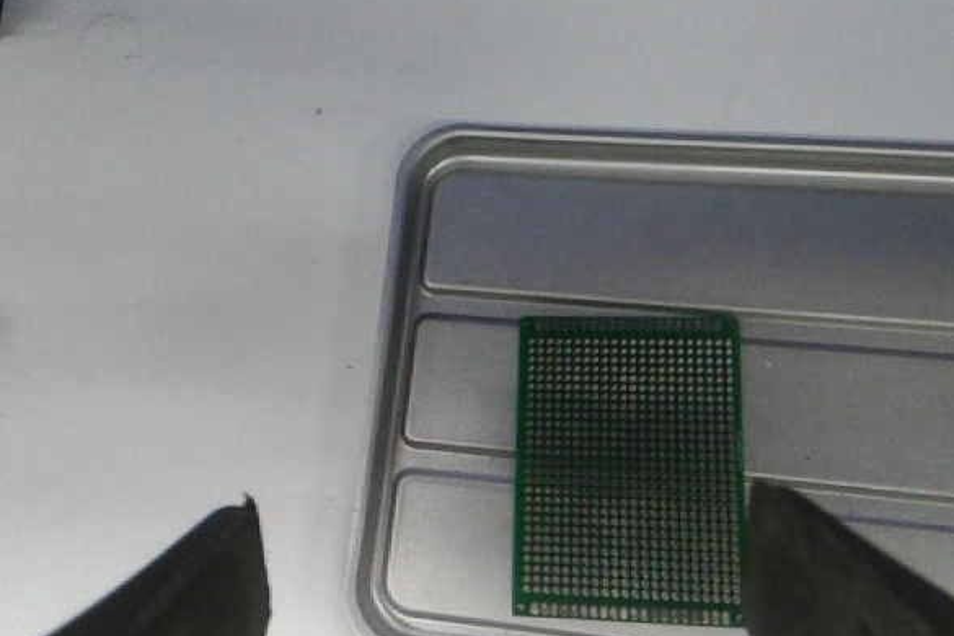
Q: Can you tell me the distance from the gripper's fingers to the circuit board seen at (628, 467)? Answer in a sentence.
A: Measured from the fingertips, the circuit board is 10.6 cm away.
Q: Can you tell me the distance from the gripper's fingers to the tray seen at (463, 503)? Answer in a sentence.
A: Measured from the fingertips, the tray is 10.5 cm away.
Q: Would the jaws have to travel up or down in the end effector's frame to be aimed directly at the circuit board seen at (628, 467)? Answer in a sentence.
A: To aim directly at the circuit board seen at (628, 467), the end effector must shift, in its own frame, down.
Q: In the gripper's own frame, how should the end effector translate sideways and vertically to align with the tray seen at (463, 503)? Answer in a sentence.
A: To line the gripper up with the tray seen at (463, 503) in its own frame, it should move 1.1 cm to the left and 4.9 cm down.
